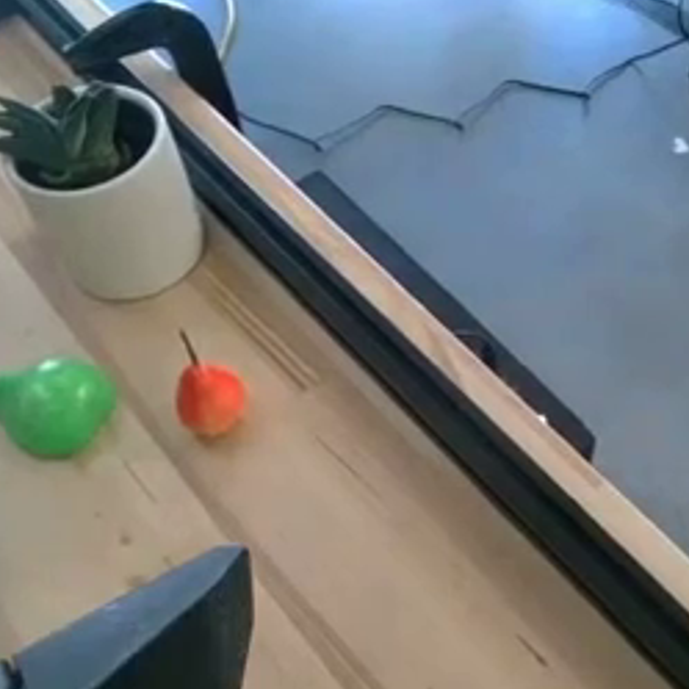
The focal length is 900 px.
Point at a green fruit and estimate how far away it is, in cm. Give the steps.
Position in the image: (53, 408)
Edges: (0, 426), (114, 390)
Apparent span = sqrt((114 - 0)^2 + (426 - 390)^2) = 120 px
Actual span: about 5.2 cm
Depth = focal length * actual span / apparent span = 900 * 5.2 / 120 = 39.0 cm
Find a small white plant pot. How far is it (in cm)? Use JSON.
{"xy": [114, 186], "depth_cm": 39.7}
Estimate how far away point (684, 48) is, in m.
1.898
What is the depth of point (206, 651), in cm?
8.9
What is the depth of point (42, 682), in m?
0.069
